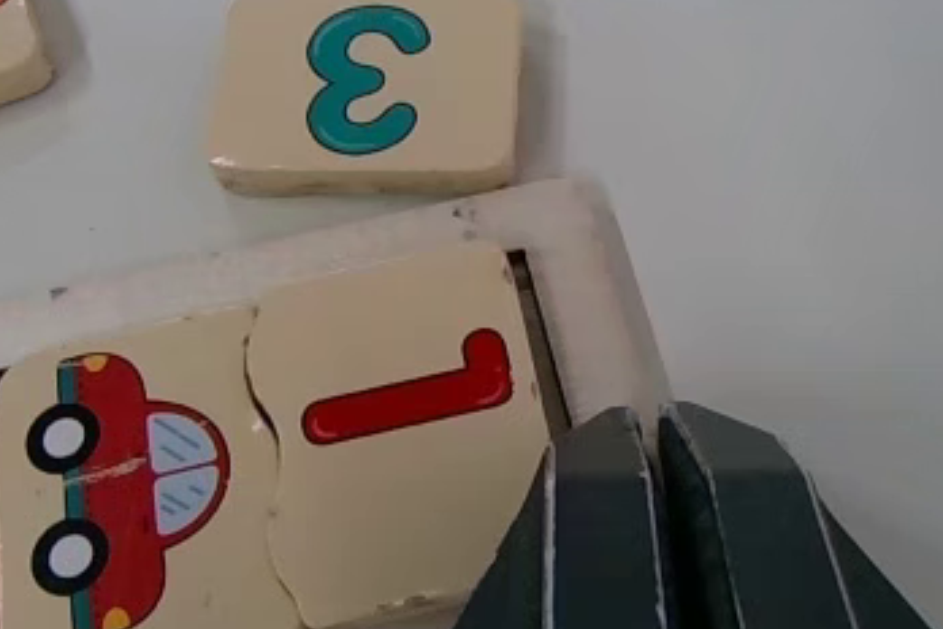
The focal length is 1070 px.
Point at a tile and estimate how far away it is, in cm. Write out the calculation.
Pixel: (356, 90)
Edges: (217, 87), (515, 83)
Size in the image = sqrt((515 - 217)^2 + (87 - 83)^2) = 298 px
Actual size ≈ 3.5 cm
Depth = focal length * actual size / size in the image = 1070 * 3.5 / 298 = 12.6 cm
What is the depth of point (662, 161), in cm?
11.8
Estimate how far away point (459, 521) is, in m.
0.098
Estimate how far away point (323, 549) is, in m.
0.097
